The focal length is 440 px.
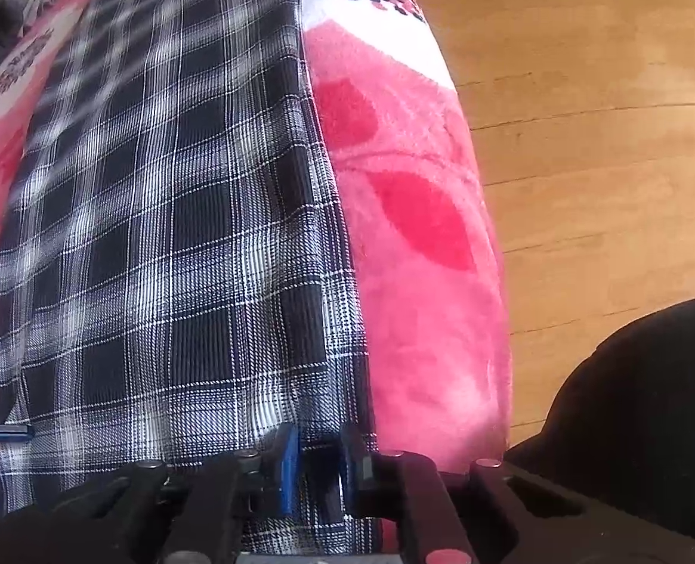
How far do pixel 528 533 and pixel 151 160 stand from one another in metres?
0.243

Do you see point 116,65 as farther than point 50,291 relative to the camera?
Yes

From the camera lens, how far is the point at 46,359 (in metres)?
0.205

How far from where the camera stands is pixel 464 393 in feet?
0.550

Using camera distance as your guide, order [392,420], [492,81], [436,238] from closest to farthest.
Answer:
1. [392,420]
2. [436,238]
3. [492,81]

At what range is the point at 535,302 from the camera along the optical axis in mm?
636

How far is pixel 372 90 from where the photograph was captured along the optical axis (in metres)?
0.216

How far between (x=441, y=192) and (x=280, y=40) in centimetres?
12.9

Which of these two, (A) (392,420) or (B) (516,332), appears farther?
(B) (516,332)

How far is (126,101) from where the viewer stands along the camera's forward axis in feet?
0.845

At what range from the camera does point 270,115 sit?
20.9cm

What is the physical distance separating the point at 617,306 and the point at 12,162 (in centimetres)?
80.0

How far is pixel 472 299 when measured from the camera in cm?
18.4

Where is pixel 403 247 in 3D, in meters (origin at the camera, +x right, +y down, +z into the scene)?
(0.023, -0.015, 0.186)

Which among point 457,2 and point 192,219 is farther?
point 457,2

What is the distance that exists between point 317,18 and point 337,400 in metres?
0.229

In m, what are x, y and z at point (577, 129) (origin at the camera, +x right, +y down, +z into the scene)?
(0.434, -0.297, 0.728)

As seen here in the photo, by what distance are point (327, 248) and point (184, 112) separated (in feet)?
0.444

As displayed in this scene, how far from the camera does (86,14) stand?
36.9 cm

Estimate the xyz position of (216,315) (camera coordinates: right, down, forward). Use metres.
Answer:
(-0.054, 0.013, 0.180)

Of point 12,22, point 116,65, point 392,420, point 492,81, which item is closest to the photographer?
point 392,420

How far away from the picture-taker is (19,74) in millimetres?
442

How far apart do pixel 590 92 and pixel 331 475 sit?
0.920 m
